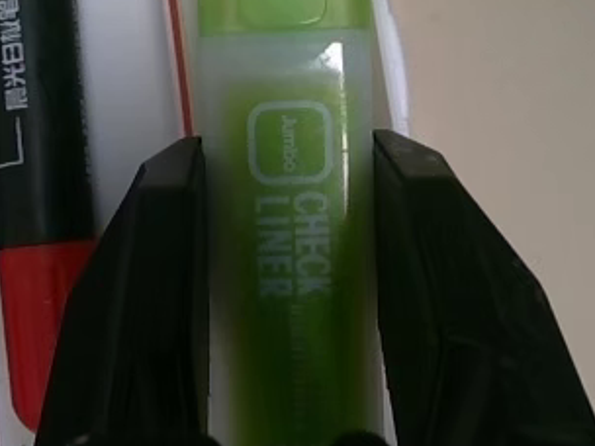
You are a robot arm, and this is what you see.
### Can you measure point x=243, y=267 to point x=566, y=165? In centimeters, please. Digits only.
6.7

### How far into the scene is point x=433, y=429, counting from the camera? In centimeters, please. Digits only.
8.2

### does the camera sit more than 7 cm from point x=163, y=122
yep

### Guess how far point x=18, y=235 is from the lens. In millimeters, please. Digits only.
126

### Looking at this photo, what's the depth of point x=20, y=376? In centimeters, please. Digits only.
12.8

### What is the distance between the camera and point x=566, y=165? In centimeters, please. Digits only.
14.2

